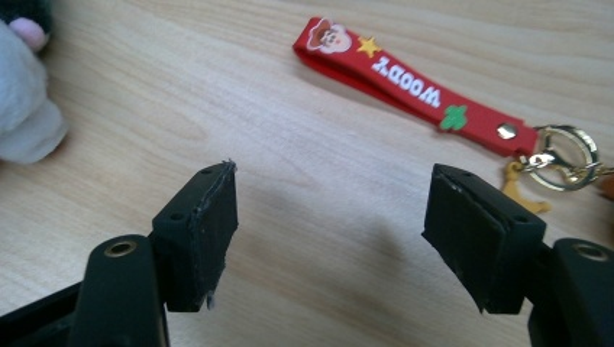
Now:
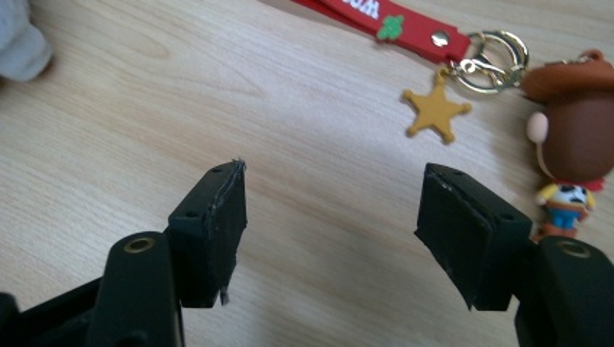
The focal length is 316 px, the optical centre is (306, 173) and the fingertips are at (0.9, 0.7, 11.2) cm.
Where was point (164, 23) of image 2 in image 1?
[201, 101]
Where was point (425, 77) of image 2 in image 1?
[492, 171]
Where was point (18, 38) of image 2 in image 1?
[31, 116]
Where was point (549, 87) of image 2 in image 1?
out of view
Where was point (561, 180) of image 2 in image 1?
out of view
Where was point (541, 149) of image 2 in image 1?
out of view
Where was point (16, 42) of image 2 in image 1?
[29, 121]
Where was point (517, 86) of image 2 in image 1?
[592, 182]
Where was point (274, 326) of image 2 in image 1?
out of view
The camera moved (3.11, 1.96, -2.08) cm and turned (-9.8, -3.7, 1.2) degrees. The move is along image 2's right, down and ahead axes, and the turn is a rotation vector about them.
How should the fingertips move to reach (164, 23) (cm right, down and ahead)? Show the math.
Same point in image 1: (201, 101)
Lens distortion: small
Corrected for the turn = (201, 101) rotated by (9.8, 3.7, -1.2) degrees = (216, 45)
Disparity in x = 216 - 164 = 52 px
Pixels from centre = 216 - 306 = -90 px
Depth = (focal length · move right - pixels from centre · move ahead) / disparity = (316 · 3.11 - (-90) · (-2.08)) / 52 = (982.76 - 187.2) / 52 = 795.56 / 52 = 15.3 cm
Right of the camera = (x - centre x) · depth / focal length = (164 - 306) · 15.3 / 316 = -6.9 cm
Down from the camera = (y - centre y) · depth / focal length = (23 - 173) · 15.3 / 316 = -7.3 cm
From the fingertips = (right, down, depth) - fingertips = (-6.9, -7.3, 15.3) - (0.9, 0.7, 11.2) = (-7.8, -8.0, 4.1) cm
Between the fingers? no
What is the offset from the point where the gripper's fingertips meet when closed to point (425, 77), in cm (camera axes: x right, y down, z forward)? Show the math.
Same point in image 1: (492, 171)
Lens distortion: small
Corrected for the turn = (492, 171) rotated by (9.8, 3.7, -1.2) degrees = (524, 111)
Disparity in x = 524 - 425 = 99 px
Pixels from centre = 524 - 306 = 218 px
Depth = (focal length · move right - pixels from centre · move ahead) / disparity = (316 · 3.11 - 218 · (-2.08)) / 99 = (982.76 - (-453.44)) / 99 = 1436.2 / 99 = 14.5 cm
Right of the camera = (x - centre x) · depth / focal length = (425 - 306) · 14.5 / 316 = 5.5 cm
Down from the camera = (y - centre y) · depth / focal length = (77 - 173) · 14.5 / 316 = -4.4 cm
From the fingertips = (right, down, depth) - fingertips = (5.5, -4.4, 14.5) - (0.9, 0.7, 11.2) = (4.6, -5.1, 3.3) cm
Between the fingers? no
